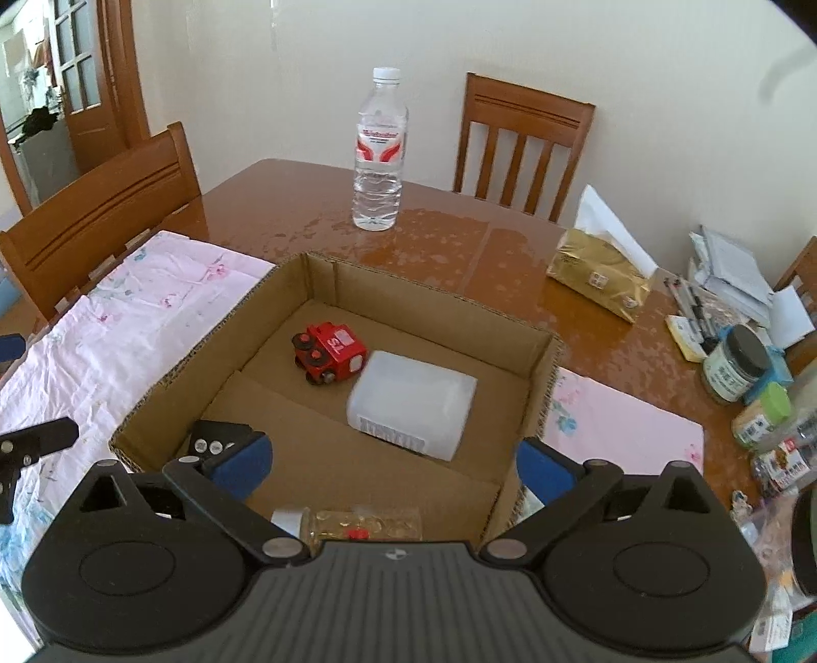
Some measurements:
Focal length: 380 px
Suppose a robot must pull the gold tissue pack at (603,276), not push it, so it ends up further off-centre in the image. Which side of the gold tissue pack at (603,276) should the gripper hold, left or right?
right
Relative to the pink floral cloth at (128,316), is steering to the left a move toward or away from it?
toward
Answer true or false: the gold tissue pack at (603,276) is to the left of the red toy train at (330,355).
false
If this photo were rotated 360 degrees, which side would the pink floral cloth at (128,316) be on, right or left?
left
